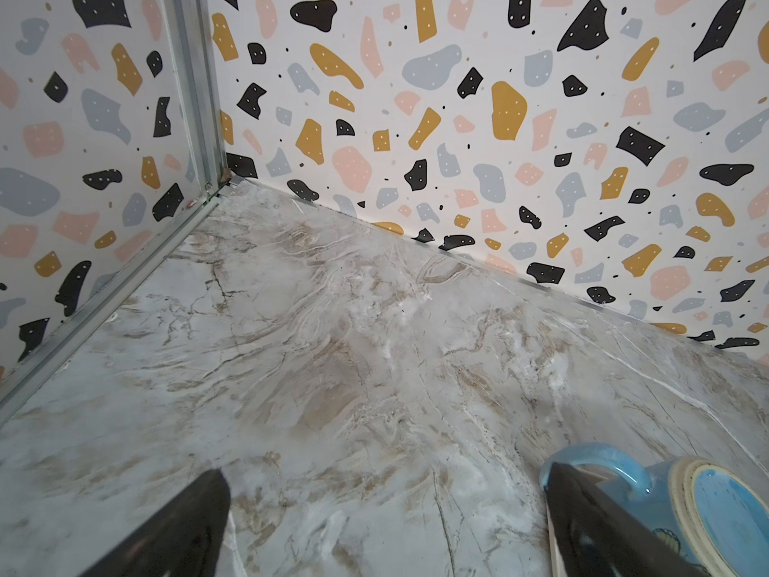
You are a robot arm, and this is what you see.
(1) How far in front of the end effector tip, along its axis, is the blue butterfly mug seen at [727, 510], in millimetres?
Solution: 66 millimetres
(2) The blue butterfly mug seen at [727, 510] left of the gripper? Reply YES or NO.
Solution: NO
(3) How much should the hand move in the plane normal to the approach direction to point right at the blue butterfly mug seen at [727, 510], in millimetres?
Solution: right 219 millimetres, then down 119 millimetres
